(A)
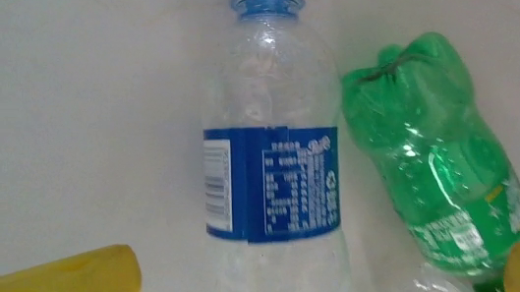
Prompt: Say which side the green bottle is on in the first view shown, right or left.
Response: right

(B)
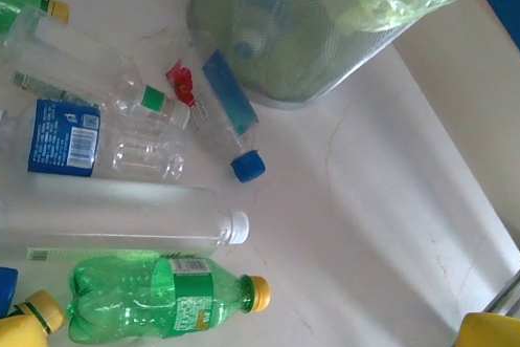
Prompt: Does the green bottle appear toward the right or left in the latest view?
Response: left

